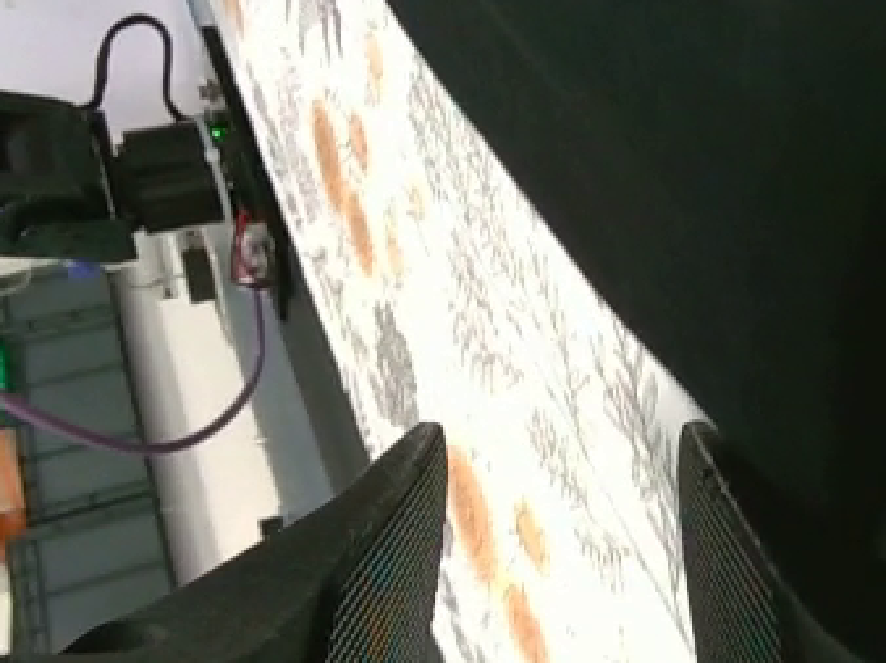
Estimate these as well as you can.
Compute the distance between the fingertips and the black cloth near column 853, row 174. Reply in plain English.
The separation between the fingertips and the black cloth measures 73 millimeters.
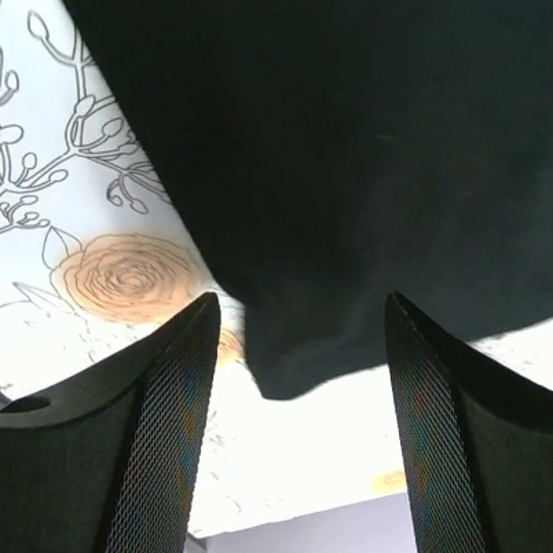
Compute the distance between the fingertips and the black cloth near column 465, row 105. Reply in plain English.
The separation between the fingertips and the black cloth near column 465, row 105 measures 66 millimeters.
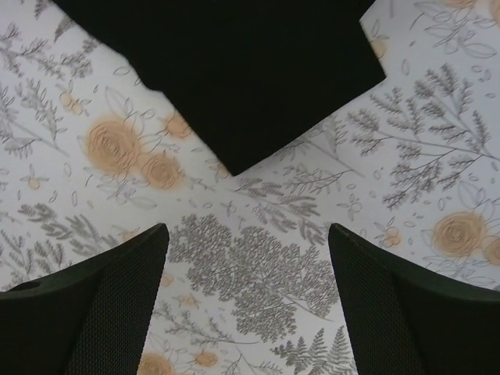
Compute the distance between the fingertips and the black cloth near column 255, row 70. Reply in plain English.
The separation between the fingertips and the black cloth near column 255, row 70 measures 120 millimeters.
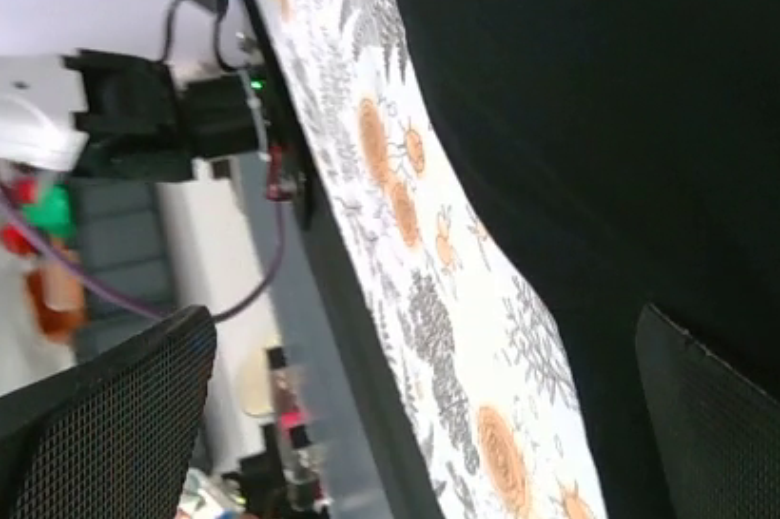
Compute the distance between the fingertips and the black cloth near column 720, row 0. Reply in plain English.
The separation between the fingertips and the black cloth measures 78 millimeters.
